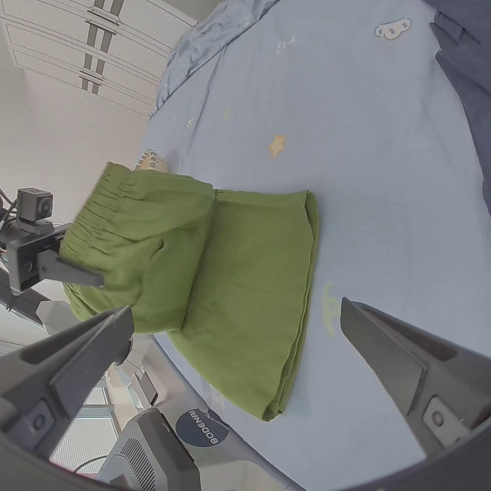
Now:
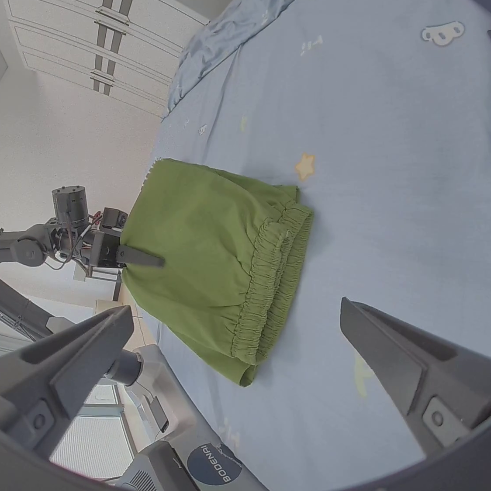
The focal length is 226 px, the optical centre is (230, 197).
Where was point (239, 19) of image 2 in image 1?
[224, 22]
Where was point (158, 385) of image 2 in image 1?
[147, 361]
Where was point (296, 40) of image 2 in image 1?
[273, 40]
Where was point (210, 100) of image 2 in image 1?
[197, 96]
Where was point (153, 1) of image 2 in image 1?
[144, 3]
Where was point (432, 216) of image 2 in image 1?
[377, 173]
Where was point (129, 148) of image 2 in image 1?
[116, 147]
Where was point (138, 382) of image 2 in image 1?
[128, 360]
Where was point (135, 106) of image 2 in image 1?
[123, 105]
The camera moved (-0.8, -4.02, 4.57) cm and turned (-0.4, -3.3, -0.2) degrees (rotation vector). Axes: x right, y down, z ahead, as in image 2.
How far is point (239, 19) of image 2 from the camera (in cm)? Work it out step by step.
In image 1: (224, 22)
Lens distortion: too large to triangulate
Depth by eye ≈ 58.6 cm
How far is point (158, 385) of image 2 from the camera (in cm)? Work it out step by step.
In image 1: (147, 361)
Lens distortion: too large to triangulate
Depth by eye ≈ 39.3 cm
